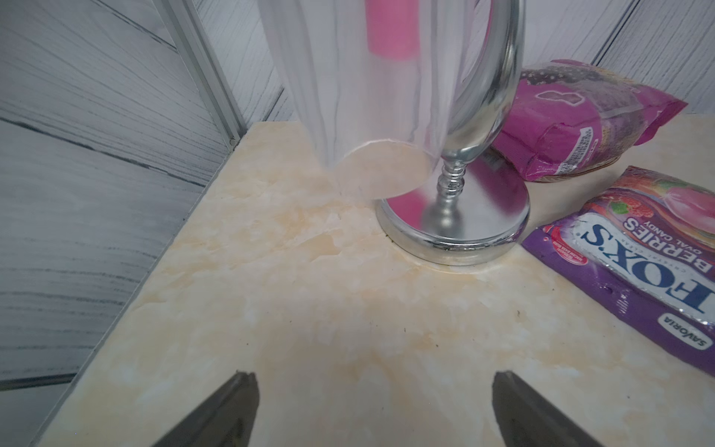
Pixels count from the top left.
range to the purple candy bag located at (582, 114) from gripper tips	11.0 inches
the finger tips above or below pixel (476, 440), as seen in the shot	above
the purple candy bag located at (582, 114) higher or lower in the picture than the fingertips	higher
